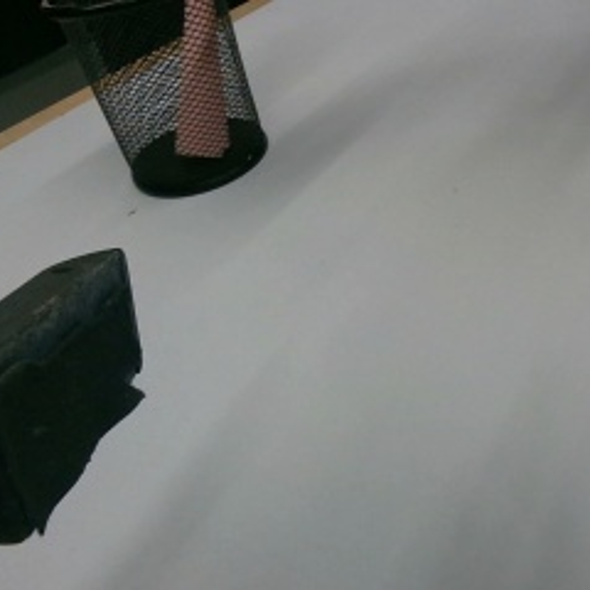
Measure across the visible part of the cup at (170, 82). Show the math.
Actual span ≈ 7.5 cm
Opposite edges: (99, 102), (241, 63)
Span in the image = √((241 - 99)² + (102 - 63)²) = 147 px
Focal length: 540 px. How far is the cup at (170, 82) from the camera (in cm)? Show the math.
Distance = focal length × actual span / span in the image = 540 × 7.5 / 147 = 27.6 cm
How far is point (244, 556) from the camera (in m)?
0.145
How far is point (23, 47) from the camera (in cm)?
156.2
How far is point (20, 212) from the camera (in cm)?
32.0
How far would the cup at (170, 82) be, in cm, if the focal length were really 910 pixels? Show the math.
Distance = focal length × actual span / span in the image = 910 × 7.5 / 147 = 46.4 cm
